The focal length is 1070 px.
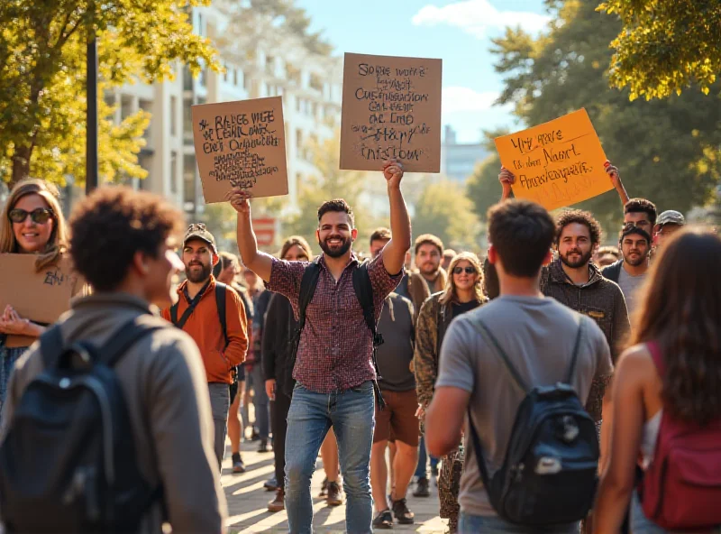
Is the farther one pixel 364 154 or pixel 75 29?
pixel 75 29

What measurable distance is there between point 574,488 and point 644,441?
0.89 ft

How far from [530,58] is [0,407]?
105 feet

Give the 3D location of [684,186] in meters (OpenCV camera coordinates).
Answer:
(9.13, -2.27, 30.05)

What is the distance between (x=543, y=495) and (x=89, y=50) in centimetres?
1124

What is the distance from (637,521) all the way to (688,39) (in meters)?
10.2

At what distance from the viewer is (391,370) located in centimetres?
945

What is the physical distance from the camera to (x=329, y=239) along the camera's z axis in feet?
21.6

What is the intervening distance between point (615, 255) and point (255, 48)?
60713 mm

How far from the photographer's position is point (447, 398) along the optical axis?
3.53 meters

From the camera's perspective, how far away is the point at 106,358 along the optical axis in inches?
115

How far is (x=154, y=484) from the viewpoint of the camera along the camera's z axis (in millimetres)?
2945

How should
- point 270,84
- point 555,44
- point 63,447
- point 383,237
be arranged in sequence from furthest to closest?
1. point 270,84
2. point 555,44
3. point 383,237
4. point 63,447

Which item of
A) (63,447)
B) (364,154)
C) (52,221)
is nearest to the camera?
(63,447)

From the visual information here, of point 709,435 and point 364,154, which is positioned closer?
point 709,435

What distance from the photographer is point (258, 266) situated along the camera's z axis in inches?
258

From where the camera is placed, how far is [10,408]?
125 inches

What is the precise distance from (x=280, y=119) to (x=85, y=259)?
419cm

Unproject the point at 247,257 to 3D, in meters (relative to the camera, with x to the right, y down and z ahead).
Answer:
(-0.69, -0.06, 6.55)

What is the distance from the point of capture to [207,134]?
7.31 metres

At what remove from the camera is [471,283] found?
8.44 meters

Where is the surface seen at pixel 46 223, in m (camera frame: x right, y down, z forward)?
(-1.54, -0.21, 5.23)

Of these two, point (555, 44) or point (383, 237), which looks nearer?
point (383, 237)
